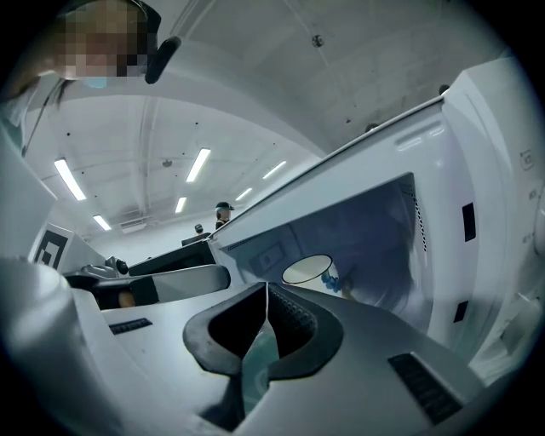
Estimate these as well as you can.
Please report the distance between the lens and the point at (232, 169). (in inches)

Around 170.0 in.

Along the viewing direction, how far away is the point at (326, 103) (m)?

Around 2.343 m.

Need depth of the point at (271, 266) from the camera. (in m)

Around 0.344 m.

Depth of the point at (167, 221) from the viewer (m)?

Around 4.375 m.

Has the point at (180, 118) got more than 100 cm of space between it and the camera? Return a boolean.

True

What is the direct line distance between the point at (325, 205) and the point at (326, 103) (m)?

Around 3.786 m.

